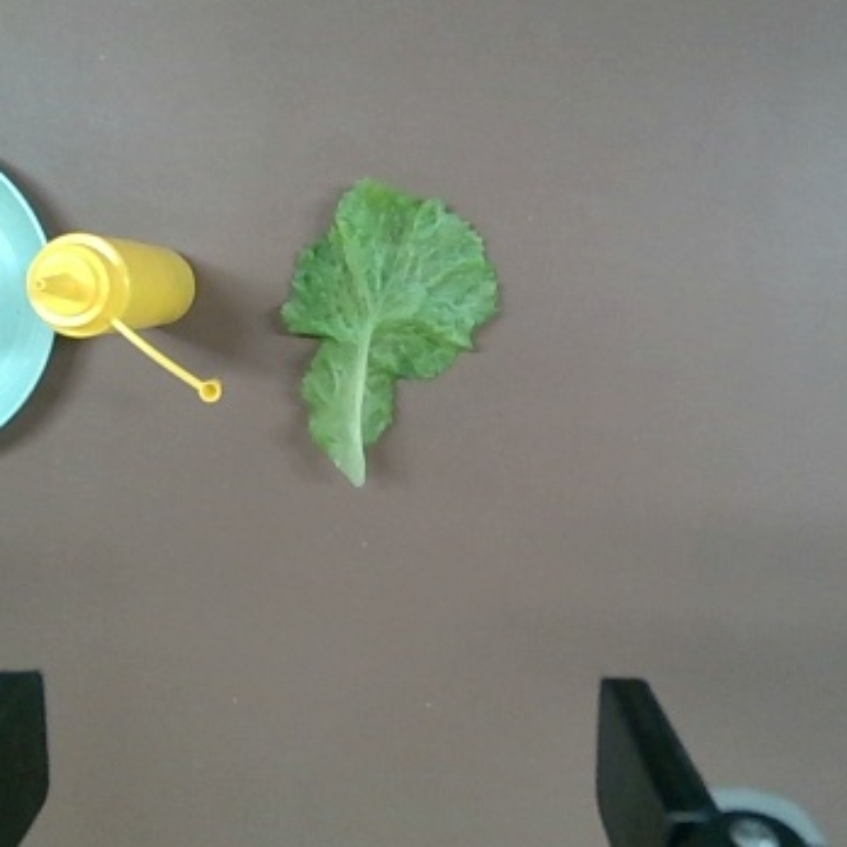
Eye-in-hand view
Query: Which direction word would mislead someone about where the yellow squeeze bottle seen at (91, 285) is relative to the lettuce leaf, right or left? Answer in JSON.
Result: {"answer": "right"}
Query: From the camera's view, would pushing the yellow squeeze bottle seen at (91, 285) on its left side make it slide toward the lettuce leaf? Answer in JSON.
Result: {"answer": "yes"}
